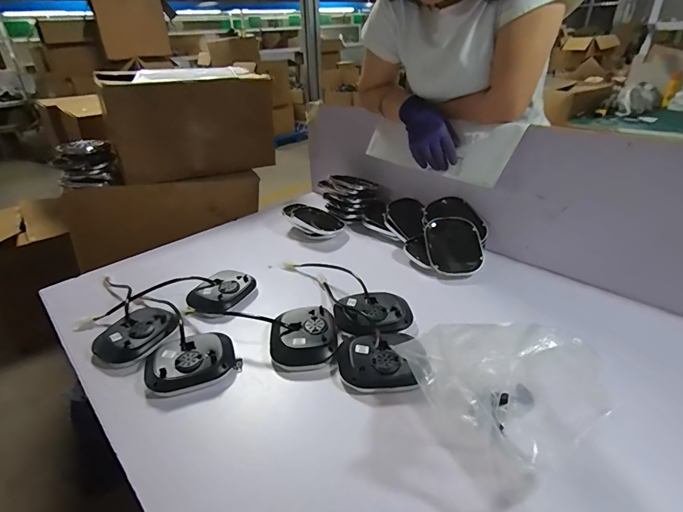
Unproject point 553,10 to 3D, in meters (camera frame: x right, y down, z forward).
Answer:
(0.357, -0.418, 0.683)

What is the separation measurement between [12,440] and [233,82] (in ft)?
4.637

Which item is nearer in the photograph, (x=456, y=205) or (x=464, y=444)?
(x=464, y=444)

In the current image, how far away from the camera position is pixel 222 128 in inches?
50.10

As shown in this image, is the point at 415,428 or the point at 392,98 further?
the point at 392,98

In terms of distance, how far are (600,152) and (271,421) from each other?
2.401 feet

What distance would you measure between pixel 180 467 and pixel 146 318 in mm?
304

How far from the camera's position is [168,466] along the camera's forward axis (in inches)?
18.87

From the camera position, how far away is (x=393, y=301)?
0.717 m

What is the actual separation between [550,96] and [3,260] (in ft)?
8.878

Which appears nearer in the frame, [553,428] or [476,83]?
[553,428]

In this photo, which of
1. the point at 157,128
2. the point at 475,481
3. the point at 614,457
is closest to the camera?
the point at 475,481

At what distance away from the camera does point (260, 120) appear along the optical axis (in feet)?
4.194

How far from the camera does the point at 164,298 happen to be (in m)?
0.756

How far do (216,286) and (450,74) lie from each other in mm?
632

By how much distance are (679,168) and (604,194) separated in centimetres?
10.8

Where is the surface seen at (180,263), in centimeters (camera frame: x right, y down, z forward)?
(-42.4, 2.0, 98.2)

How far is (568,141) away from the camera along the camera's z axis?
2.493ft

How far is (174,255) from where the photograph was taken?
984 millimetres

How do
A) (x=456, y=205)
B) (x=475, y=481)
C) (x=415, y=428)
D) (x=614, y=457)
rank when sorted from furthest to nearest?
(x=456, y=205)
(x=614, y=457)
(x=415, y=428)
(x=475, y=481)

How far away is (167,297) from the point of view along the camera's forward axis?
29.81 inches

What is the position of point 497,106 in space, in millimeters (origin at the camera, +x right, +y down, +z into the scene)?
(309, -300, 801)

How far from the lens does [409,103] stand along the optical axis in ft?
2.830
